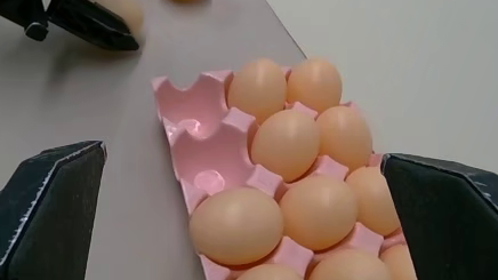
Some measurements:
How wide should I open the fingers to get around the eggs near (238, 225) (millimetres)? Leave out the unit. 46
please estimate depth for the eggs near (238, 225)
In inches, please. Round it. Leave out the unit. 8
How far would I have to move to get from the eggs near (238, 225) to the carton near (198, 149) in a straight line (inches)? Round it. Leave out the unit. 3
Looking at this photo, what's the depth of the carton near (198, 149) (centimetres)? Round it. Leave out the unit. 28
